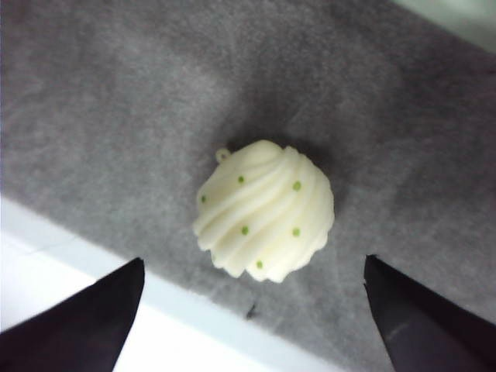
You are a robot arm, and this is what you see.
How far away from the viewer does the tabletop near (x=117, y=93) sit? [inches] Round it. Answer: 6 inches from the camera.
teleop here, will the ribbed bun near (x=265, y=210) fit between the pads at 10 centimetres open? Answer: Yes
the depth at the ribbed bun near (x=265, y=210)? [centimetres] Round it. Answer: 13 centimetres or so.
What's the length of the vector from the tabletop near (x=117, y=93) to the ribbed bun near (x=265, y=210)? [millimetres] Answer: About 82 millimetres apart.
